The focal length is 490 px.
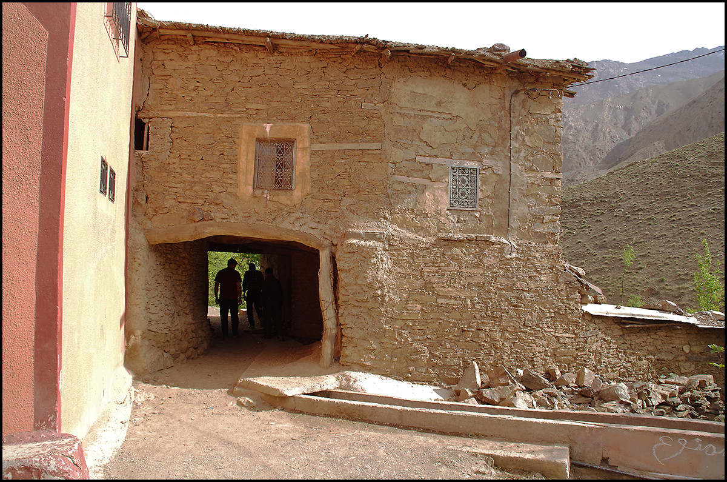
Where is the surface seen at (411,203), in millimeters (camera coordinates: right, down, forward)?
(757, -591, 7707)

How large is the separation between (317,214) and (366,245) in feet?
2.98

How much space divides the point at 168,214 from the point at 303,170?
2136 millimetres

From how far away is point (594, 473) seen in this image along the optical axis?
5.18 meters

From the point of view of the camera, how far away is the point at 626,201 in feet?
91.5

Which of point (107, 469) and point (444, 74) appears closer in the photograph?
point (107, 469)

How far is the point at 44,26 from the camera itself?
3.90 meters

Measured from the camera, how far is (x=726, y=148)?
509 cm

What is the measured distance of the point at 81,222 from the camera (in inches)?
181

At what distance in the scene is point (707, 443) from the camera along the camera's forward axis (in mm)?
4914

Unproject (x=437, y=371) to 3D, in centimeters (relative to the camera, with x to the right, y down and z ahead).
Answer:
(114, 202, 758)

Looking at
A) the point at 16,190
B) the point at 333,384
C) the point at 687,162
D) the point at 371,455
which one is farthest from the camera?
the point at 687,162

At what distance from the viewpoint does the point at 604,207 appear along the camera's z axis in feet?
93.4

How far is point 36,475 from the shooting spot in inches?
131

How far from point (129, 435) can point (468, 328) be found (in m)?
4.88

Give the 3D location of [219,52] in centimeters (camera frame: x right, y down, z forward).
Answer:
(-220, -288, 750)

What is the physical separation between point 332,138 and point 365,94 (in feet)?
2.79

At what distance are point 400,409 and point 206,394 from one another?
109 inches

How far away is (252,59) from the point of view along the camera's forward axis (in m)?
7.54

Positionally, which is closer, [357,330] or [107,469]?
[107,469]

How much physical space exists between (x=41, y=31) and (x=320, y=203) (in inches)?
167

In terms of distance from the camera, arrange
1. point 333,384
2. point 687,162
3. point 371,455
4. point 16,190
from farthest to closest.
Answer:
point 687,162 → point 333,384 → point 371,455 → point 16,190

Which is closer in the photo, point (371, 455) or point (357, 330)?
point (371, 455)
